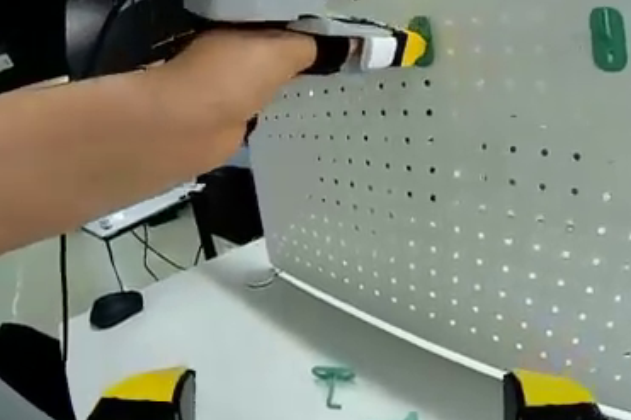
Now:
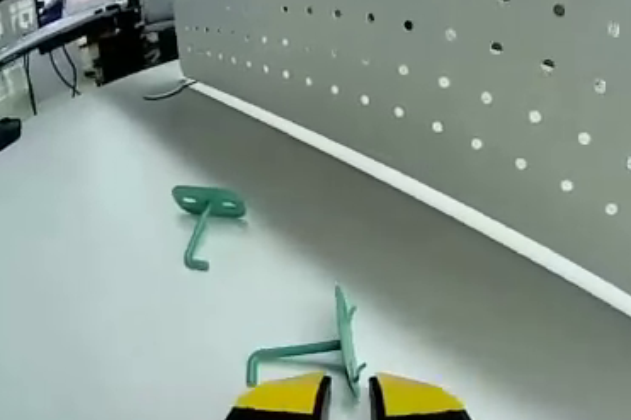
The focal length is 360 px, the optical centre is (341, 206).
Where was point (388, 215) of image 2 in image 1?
[430, 369]
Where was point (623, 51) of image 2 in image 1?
[538, 286]
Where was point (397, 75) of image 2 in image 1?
[429, 297]
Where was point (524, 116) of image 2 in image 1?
[494, 318]
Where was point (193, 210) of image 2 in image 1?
[323, 376]
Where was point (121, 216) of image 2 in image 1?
[276, 381]
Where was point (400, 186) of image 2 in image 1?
[436, 351]
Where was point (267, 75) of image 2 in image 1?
[348, 284]
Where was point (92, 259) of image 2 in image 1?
[267, 407]
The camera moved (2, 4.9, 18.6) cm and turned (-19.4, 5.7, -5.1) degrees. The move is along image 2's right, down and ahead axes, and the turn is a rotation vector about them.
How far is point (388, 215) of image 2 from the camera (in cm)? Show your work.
In image 1: (430, 369)
Lens distortion: too large to triangulate
Depth ≈ 20.6 cm
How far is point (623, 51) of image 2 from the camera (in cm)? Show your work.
In image 1: (538, 286)
Lens distortion: too large to triangulate
Depth ≈ 10.2 cm
